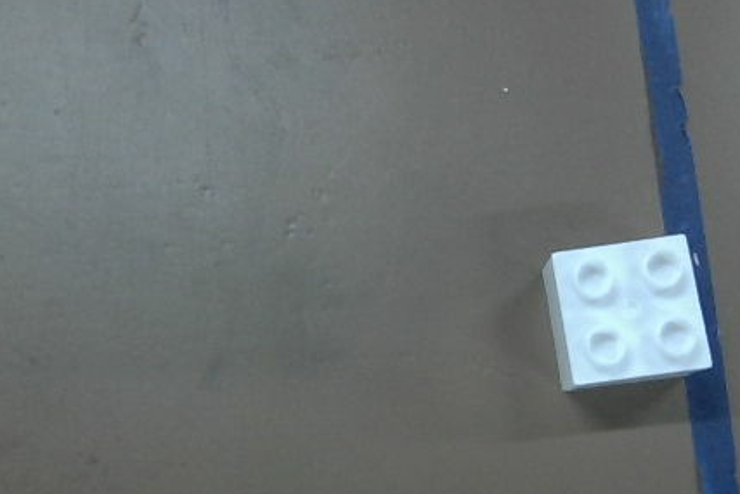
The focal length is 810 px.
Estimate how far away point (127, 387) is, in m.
0.21
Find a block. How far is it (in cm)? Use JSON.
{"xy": [623, 300], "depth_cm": 18.7}
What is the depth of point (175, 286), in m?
0.21
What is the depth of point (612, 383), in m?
0.20
